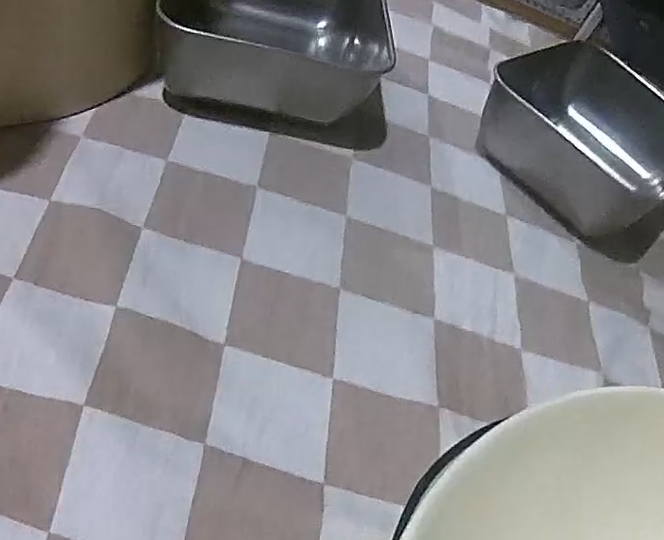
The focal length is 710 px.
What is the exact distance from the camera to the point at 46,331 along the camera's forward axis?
0.221 m

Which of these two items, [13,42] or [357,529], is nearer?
[357,529]

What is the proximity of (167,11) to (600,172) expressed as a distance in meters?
0.214

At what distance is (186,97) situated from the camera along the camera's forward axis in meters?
0.313

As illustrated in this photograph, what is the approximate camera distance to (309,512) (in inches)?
8.16

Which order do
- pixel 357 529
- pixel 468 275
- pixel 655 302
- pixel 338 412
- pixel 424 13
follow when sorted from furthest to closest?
pixel 424 13 → pixel 655 302 → pixel 468 275 → pixel 338 412 → pixel 357 529

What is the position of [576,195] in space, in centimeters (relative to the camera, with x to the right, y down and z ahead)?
(11.8, -4.0, 33.5)

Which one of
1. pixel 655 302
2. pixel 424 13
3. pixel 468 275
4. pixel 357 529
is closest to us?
pixel 357 529

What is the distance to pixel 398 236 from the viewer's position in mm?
304

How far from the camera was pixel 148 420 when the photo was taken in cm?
21.2

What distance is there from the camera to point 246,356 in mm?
239

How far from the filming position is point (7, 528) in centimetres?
17.5

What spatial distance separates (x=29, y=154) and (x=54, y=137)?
15 mm

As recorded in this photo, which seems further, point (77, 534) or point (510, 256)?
point (510, 256)

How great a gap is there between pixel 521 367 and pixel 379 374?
64mm

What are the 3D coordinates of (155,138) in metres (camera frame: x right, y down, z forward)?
(-0.076, -0.060, 0.299)

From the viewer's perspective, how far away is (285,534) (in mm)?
200

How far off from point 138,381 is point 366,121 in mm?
191

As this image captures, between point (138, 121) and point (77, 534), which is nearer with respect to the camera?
point (77, 534)

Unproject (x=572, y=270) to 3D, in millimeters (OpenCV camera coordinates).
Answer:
(115, -3, 329)

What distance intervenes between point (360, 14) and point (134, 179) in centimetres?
17.3

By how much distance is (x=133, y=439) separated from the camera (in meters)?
0.205

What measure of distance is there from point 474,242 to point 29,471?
21.2cm
